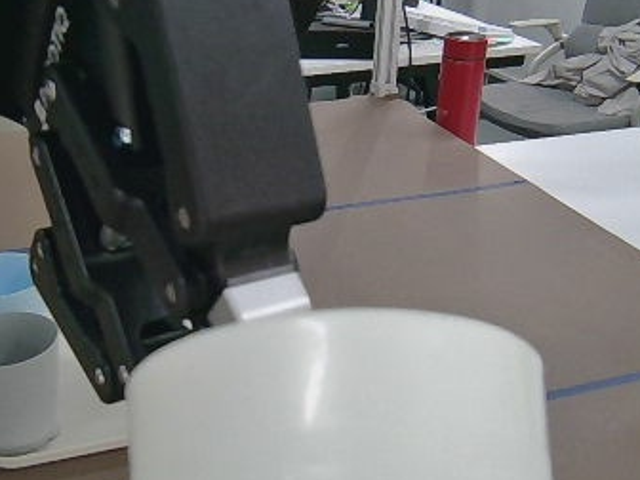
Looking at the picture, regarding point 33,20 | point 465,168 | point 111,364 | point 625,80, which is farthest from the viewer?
point 625,80

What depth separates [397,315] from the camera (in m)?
0.15

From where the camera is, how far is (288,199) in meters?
0.19

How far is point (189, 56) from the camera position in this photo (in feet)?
0.59

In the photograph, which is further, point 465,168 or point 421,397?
point 465,168

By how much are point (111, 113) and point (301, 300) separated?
7.0cm

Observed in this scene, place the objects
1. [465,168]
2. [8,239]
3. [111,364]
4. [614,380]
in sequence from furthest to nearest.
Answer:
1. [465,168]
2. [8,239]
3. [614,380]
4. [111,364]

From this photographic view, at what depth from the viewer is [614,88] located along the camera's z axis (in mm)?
2868

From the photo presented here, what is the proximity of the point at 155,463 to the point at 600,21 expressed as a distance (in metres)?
3.23

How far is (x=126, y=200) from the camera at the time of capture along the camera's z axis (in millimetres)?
211

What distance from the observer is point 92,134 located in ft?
0.72

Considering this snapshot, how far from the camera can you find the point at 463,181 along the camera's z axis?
112.5cm

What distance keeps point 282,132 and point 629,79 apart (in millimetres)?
2844

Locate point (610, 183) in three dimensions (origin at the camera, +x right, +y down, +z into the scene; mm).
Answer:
(453, -87, 1410)

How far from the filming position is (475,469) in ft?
0.49

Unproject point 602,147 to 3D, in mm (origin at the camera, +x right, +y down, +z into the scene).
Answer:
(490, -160, 1567)

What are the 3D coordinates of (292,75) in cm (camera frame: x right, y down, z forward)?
(-0.6, -3.5, 19.1)

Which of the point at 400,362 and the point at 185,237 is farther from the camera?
the point at 185,237

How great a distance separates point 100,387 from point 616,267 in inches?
29.28

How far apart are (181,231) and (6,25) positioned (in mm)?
95

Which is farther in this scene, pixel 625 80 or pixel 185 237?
pixel 625 80

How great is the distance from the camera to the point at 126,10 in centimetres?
18.9

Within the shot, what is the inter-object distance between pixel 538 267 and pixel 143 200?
0.76 metres
